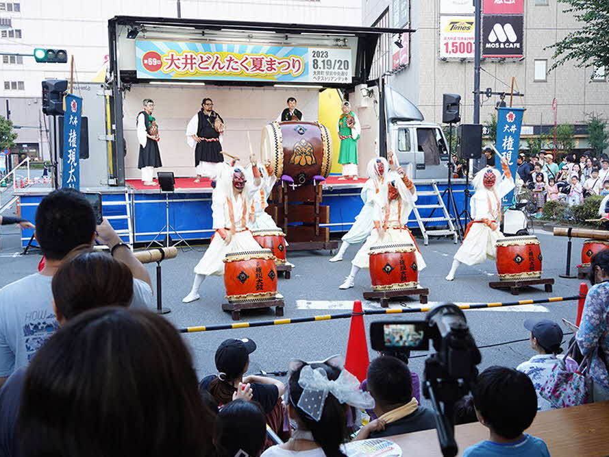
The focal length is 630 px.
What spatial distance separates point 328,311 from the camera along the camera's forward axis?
24.1 ft

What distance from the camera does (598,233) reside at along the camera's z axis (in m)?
7.10

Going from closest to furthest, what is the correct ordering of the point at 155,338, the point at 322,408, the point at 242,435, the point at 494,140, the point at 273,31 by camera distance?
the point at 155,338 < the point at 322,408 < the point at 242,435 < the point at 273,31 < the point at 494,140

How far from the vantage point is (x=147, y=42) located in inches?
493

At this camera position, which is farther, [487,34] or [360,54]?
[487,34]

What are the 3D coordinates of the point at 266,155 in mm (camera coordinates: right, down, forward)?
(-635, -1239, 10634)

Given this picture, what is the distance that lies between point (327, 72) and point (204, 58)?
8.71 feet

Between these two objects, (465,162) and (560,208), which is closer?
(465,162)

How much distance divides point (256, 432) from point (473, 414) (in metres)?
1.30

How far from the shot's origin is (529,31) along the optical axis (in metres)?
28.6

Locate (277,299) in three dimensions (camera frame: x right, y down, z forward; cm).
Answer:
(-31, 83, 732)

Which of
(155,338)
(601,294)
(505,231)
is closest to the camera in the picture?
(155,338)

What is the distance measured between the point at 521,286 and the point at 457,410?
5228mm

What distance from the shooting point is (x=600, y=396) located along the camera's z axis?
3.41 metres

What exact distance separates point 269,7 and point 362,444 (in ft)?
135

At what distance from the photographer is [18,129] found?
151 feet

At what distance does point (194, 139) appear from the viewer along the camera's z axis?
44.6 feet

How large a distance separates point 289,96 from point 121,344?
15628 mm

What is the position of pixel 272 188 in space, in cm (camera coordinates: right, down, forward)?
(-56, -71, 1105)

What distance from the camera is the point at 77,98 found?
9383 millimetres

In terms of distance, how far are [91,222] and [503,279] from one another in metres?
6.65

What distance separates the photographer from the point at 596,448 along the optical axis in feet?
9.13

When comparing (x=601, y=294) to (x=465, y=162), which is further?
(x=465, y=162)
